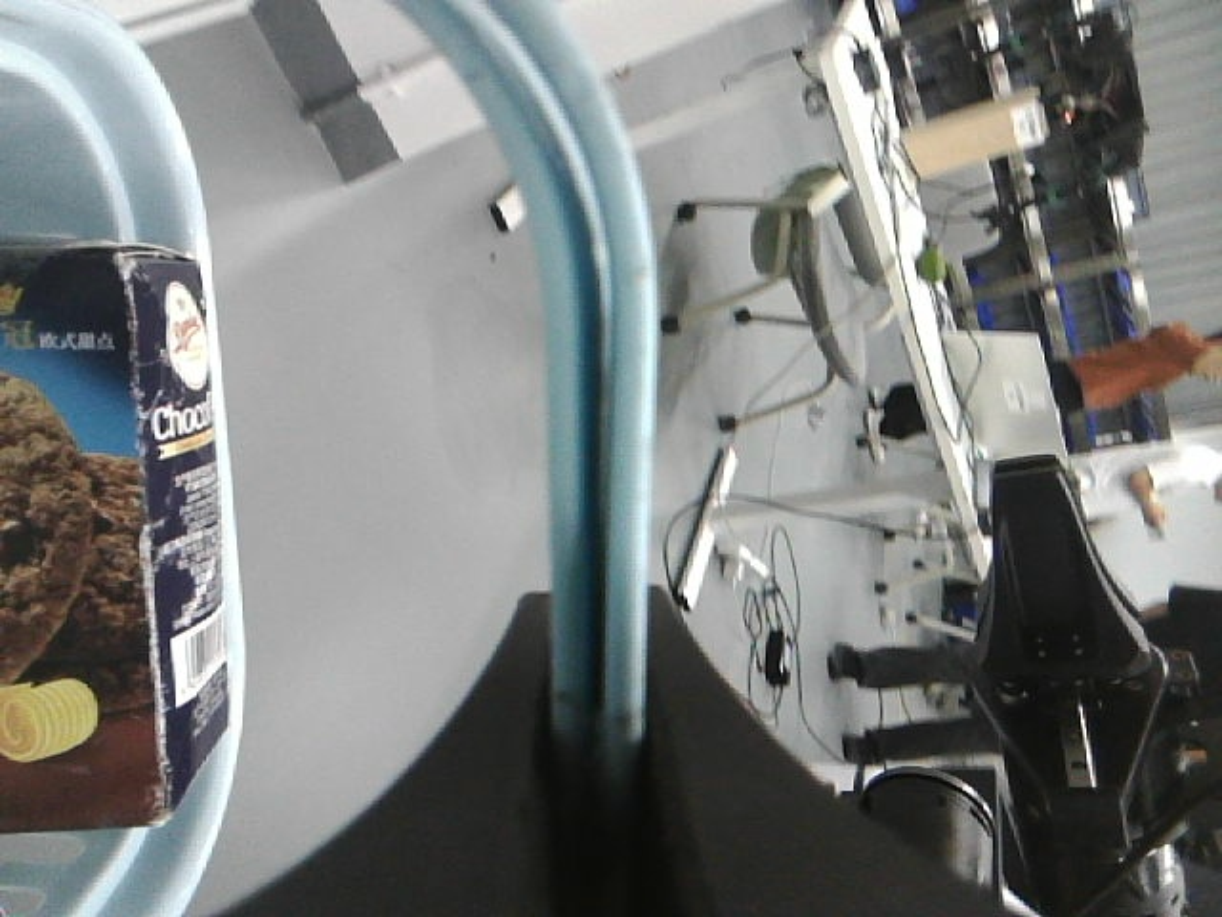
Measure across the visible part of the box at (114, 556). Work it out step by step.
Actual size ≈ 14.2 cm
Opposite edges: (114, 245), (114, 826)
Size in the image = 826 − 245 = 581 px
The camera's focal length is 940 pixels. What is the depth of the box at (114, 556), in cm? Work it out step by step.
Depth = focal length × actual size ÷ size in the image = 940 × 14.2 ÷ 581 = 23.0 cm
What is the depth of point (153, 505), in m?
0.23
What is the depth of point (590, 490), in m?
0.09
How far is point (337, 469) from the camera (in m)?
1.44
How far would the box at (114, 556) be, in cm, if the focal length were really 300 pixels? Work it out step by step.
Depth = focal length × actual size ÷ size in the image = 300 × 14.2 ÷ 581 = 7.3 cm
